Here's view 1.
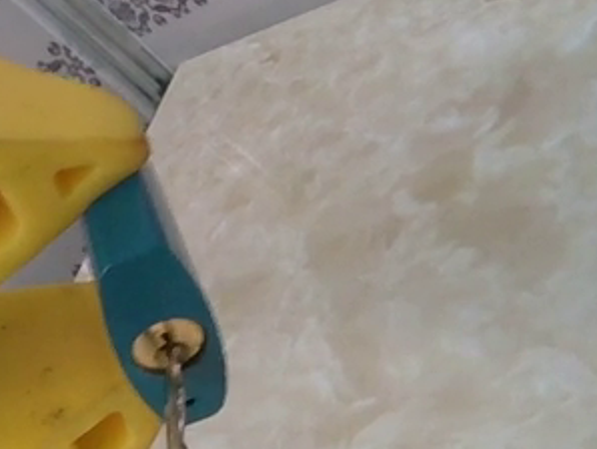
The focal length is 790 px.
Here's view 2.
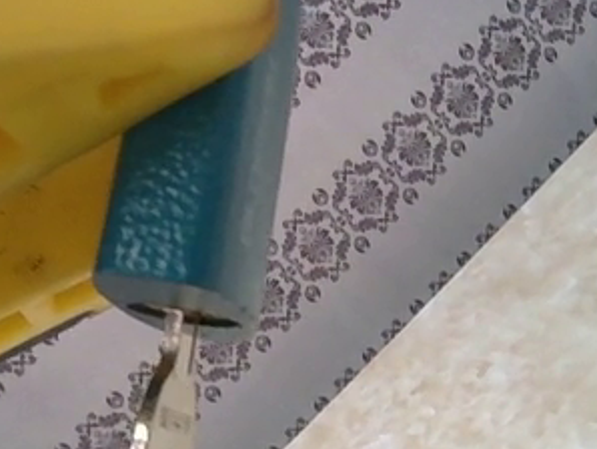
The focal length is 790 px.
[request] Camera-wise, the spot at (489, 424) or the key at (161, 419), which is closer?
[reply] Comparing how far the spot at (489, 424) and the key at (161, 419) are from the camera, the nearer is the key at (161, 419).
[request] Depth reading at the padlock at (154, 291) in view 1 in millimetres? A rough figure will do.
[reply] The padlock at (154, 291) in view 1 appears at a camera distance of 103 mm.
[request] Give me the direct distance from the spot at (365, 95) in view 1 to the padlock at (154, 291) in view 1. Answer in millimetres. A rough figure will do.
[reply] As the crow flies, the spot at (365, 95) in view 1 to the padlock at (154, 291) in view 1 is 458 mm.
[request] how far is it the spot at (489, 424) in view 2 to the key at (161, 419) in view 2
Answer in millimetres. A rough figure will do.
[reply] A string stretched from the spot at (489, 424) in view 2 to the key at (161, 419) in view 2 would measure 434 mm.
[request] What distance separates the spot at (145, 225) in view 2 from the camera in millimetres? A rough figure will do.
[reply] As far as I can tell, the spot at (145, 225) in view 2 is 63 mm from the camera.
